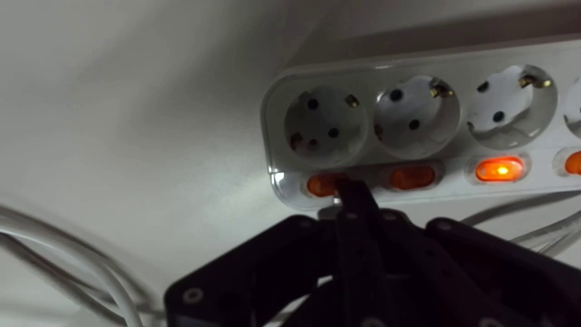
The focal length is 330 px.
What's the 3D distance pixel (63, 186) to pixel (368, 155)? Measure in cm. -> My estimate is 18.3 centimeters.
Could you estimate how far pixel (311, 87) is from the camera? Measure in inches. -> Approximately 6.0 inches.
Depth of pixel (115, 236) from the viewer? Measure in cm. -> Close to 21.8 centimeters.
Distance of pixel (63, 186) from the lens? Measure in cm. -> It's roughly 20.4 centimeters from the lens.
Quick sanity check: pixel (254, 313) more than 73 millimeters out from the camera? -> yes
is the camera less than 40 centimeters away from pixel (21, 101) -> yes
